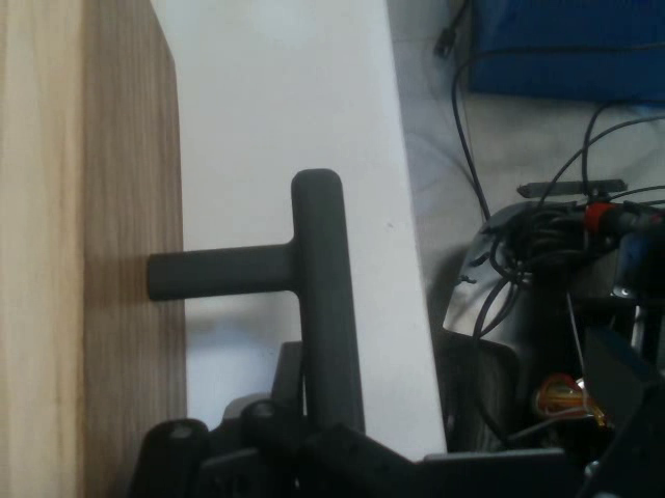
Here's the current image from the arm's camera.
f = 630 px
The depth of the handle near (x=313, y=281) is sixteen centimetres.
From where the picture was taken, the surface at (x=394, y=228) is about twenty-five centimetres away.
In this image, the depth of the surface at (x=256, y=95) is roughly twenty-six centimetres.
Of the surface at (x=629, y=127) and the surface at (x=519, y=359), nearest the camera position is the surface at (x=519, y=359).
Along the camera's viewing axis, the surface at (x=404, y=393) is twenty-four centimetres out.
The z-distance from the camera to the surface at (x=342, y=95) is twenty-seven centimetres.
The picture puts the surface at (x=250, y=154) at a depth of twenty-six centimetres.
